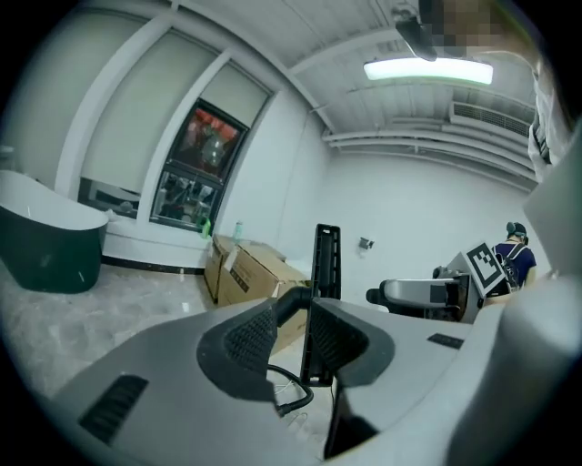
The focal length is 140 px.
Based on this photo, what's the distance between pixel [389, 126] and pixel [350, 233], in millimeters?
1823mm.
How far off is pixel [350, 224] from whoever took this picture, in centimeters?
202.5cm.
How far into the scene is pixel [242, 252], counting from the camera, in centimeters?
90.1cm.
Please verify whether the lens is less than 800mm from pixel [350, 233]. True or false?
False.
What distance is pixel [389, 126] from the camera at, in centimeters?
154.4cm.
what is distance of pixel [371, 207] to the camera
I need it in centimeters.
185.5cm.
